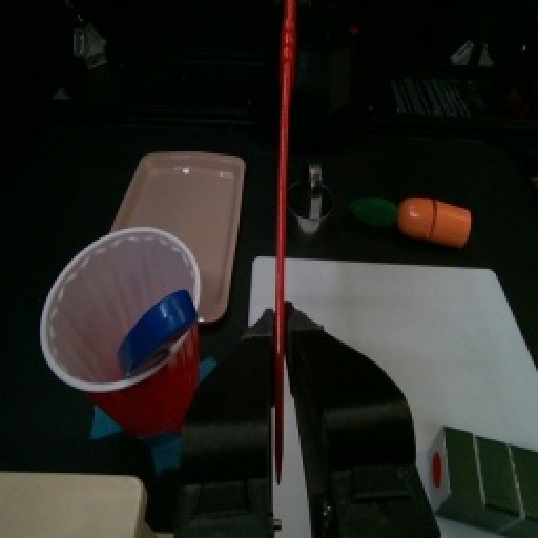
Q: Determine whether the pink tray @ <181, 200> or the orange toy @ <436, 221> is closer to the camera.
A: The orange toy is in front.
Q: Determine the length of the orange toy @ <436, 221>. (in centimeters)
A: It's about 12.0 centimeters long.
